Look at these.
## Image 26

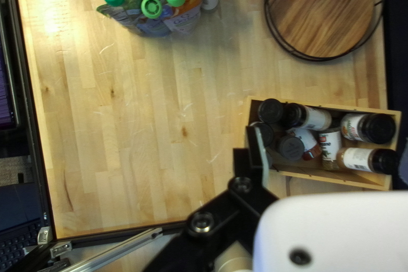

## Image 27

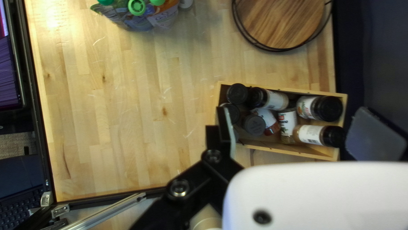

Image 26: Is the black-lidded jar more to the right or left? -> Right
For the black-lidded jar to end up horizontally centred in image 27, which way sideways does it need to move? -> Left
